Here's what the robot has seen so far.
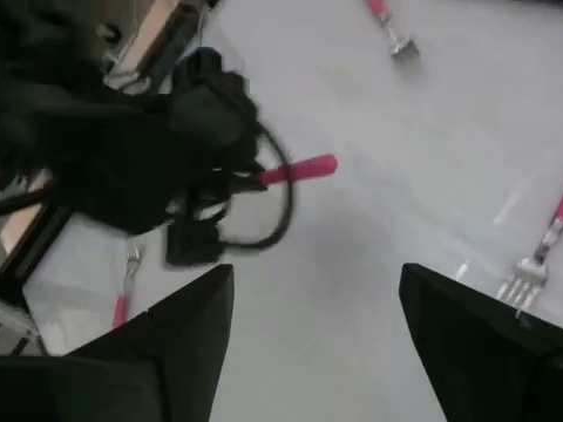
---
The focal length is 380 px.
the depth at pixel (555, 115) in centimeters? 33.9
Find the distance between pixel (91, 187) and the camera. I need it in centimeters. 17.2
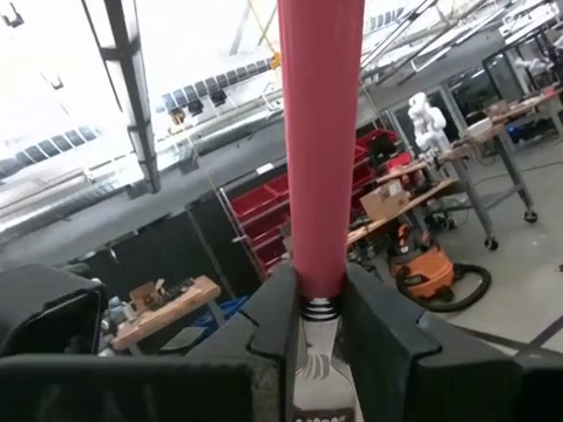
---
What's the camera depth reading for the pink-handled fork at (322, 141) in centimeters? 7.8
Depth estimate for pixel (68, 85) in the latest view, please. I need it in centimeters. 329.8
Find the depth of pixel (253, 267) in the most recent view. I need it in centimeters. 472.5
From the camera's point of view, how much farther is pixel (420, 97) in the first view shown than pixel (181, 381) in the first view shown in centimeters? 34.3
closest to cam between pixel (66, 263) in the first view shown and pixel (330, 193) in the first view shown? pixel (330, 193) in the first view shown
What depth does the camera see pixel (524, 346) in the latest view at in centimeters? 207.6
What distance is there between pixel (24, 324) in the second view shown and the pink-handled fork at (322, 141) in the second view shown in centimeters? 11.1
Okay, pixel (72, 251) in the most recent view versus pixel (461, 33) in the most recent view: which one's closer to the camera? pixel (72, 251) in the most recent view
